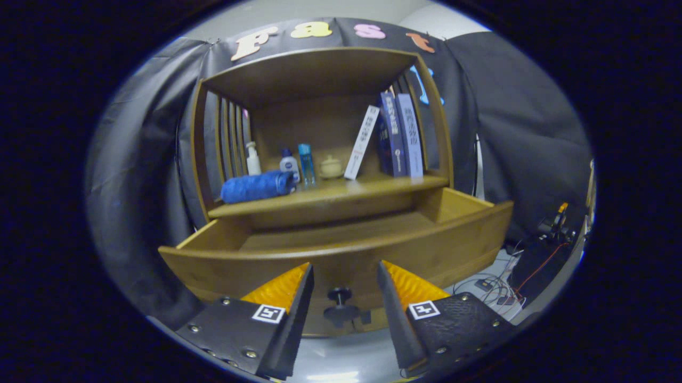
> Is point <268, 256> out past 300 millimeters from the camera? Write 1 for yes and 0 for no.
0
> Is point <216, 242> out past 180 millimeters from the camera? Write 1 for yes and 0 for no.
1
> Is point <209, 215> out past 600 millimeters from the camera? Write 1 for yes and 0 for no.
0
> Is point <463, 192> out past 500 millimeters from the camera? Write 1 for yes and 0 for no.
1
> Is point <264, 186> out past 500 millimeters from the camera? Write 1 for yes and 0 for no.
0
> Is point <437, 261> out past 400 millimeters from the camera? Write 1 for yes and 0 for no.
0
